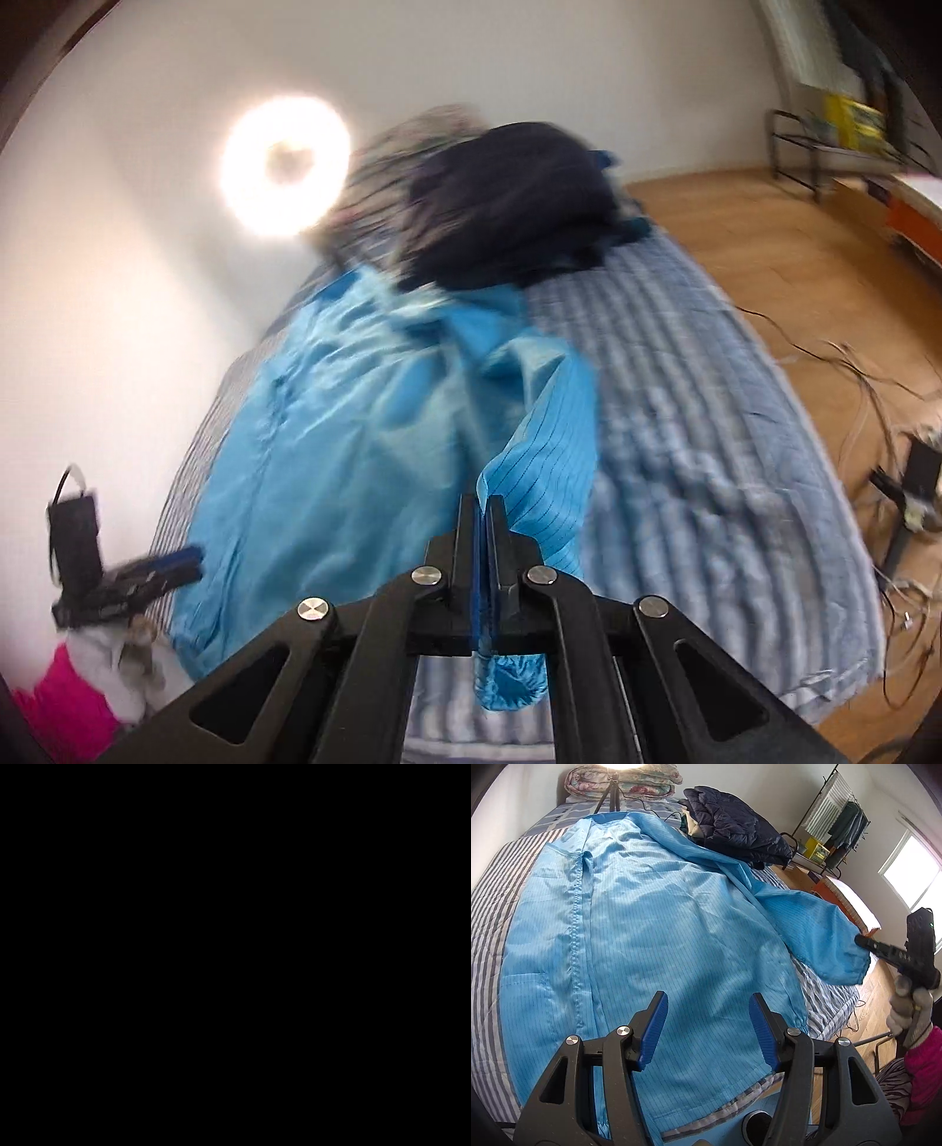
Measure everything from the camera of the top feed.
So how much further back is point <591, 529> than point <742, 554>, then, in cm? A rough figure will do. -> Compared with point <742, 554>, point <591, 529> is farther from the lens by 6 cm.
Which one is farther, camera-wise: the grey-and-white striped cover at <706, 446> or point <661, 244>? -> Of the grey-and-white striped cover at <706, 446> and point <661, 244>, the one farther from the camera is point <661, 244>.
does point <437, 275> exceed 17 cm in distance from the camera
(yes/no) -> Yes.
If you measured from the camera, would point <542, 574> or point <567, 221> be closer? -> From the camera's viewpoint, the closer of point <542, 574> and point <567, 221> is point <542, 574>.
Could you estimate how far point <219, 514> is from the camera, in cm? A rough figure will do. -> The distance between the lens and point <219, 514> is 41 cm.
